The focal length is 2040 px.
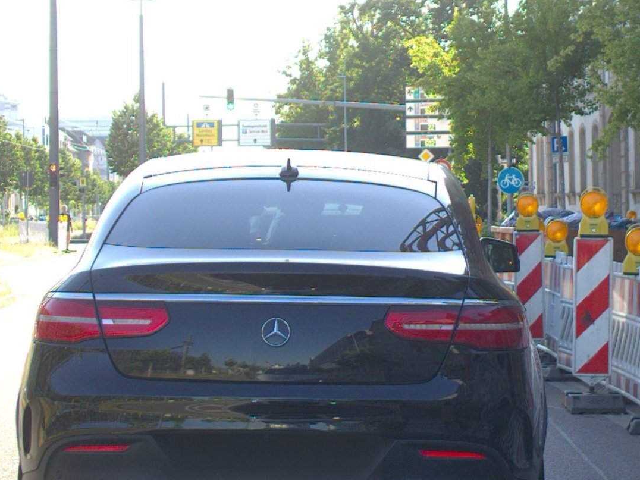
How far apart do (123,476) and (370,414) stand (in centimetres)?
89

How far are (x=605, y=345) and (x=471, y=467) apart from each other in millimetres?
8394

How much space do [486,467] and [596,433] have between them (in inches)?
276

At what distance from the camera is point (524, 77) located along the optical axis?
143 ft

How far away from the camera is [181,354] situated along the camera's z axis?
7.03 m

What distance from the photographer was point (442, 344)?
707 centimetres

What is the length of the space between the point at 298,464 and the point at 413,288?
0.73m

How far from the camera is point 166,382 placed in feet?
23.1

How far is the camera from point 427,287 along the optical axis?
279 inches

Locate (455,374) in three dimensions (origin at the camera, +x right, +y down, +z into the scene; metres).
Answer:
(0.48, 0.47, 7.12)

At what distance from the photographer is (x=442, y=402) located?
709 centimetres

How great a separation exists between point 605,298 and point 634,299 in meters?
0.26

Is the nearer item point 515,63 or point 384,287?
point 384,287

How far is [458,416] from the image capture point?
7.03 meters

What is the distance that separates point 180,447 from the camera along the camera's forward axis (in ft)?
23.1

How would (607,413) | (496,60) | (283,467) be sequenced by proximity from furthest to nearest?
(496,60), (607,413), (283,467)

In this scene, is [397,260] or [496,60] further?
[496,60]

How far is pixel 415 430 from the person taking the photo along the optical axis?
22.6 ft

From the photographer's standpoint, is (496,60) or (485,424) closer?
(485,424)

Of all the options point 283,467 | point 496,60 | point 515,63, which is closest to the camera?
point 283,467

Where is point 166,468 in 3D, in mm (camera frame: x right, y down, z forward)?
(-528, 786, 7058)

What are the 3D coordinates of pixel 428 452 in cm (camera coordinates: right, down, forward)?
(37, 72, 699)

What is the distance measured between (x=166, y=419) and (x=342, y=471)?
636 mm
